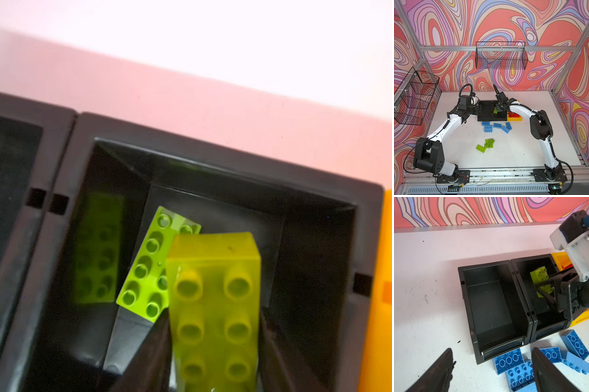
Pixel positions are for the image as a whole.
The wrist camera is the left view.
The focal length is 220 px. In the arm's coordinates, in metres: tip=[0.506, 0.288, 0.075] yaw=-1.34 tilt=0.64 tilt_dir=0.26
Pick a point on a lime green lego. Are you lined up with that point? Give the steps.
Lime green lego: at (213, 306)
Spot straight below the gripper: (210, 320)
Gap right in the picture ≈ 0.001 m
Gap up in the picture ≈ 0.010 m
Picture right, in the arm's axes = (cos(yaw), sin(yaw)) = (cos(-1.34), sin(-1.34)) = (0.229, -0.973)
Picture up, in the arm's axes = (-sin(yaw), cos(yaw)) = (0.973, 0.229)
Move = gap right * picture right + gap up * picture up = 0.001 * (0.229, -0.973) + 0.010 * (0.973, 0.229) = (0.010, 0.001) m
Target = tip + move = (0.506, 0.288) + (0.010, 0.001) = (0.516, 0.289) m
Distance to move = sqrt(0.010^2 + 0.001^2) = 0.010 m
Lined up (within 0.02 m)? 0.010 < 0.02, so yes
